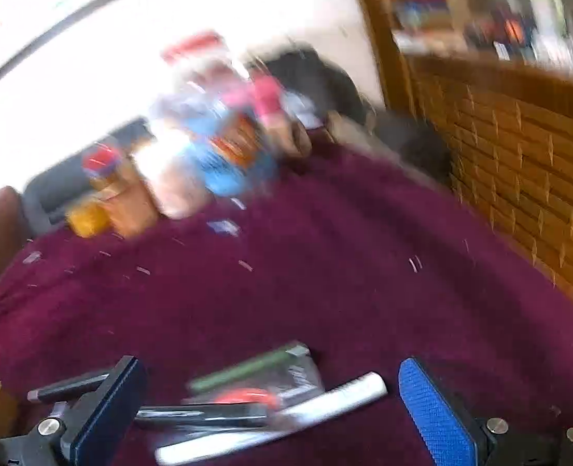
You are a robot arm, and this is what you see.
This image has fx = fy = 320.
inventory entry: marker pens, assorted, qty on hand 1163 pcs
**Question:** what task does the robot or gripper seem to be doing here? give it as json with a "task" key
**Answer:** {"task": "probably reaching for or picking up one of the pen-like items on the purple cloth"}

**Question:** So how far away from us is pixel (229, 299) in this picture in m? Answer in JSON.
**Answer:** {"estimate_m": 0.277}

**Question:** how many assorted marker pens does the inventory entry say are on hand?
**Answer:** 1163 pcs

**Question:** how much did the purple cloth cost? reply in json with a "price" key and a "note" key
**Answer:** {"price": null, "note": "can't tell the price from a photo"}

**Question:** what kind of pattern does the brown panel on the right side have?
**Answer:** a woven or grid-like pattern

